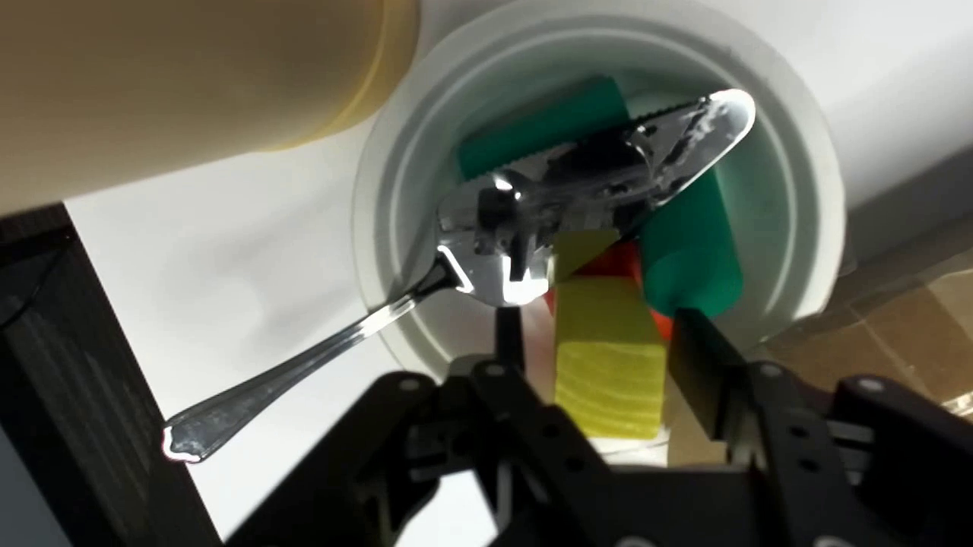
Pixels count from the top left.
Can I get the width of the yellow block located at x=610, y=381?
I'd put it at 0.028 m.
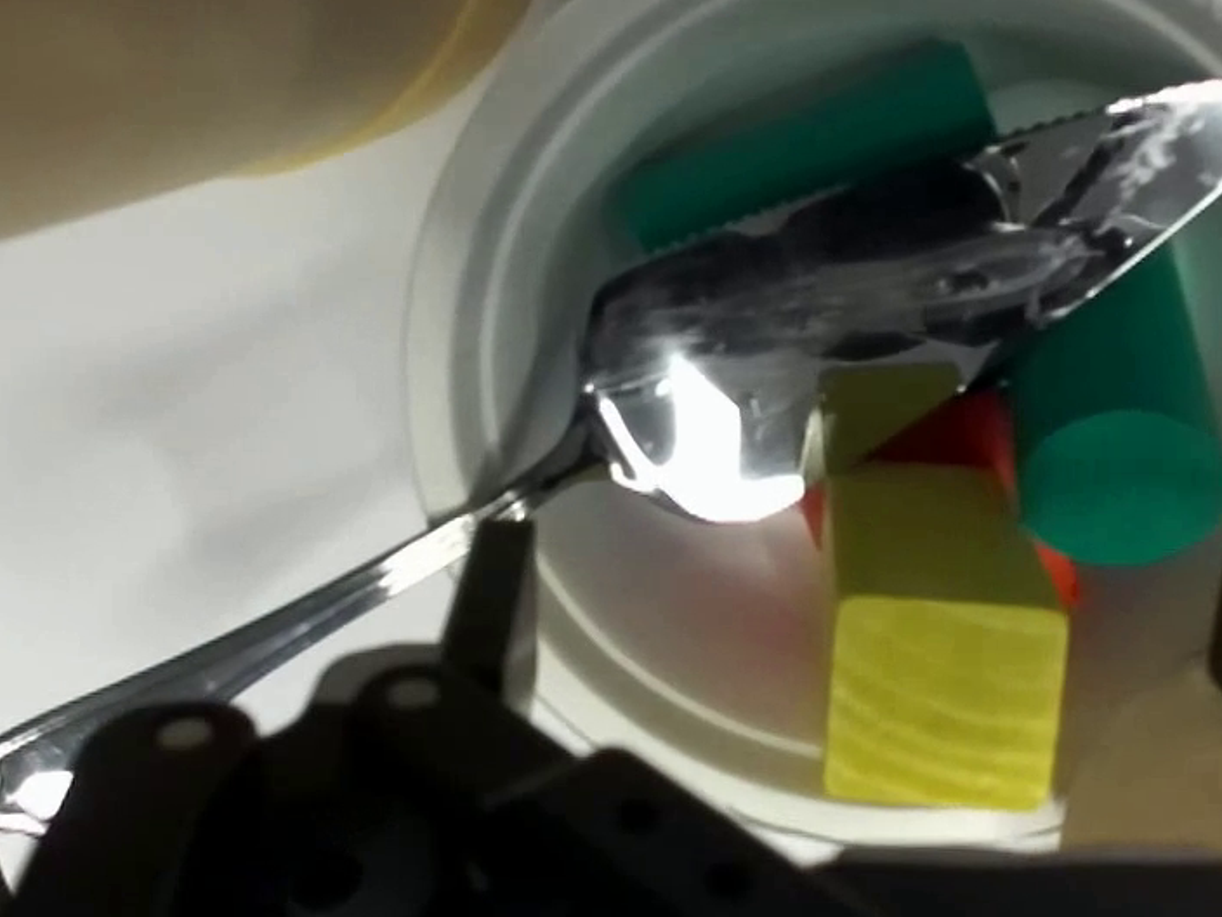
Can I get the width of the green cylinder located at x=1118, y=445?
I'd put it at 0.028 m.
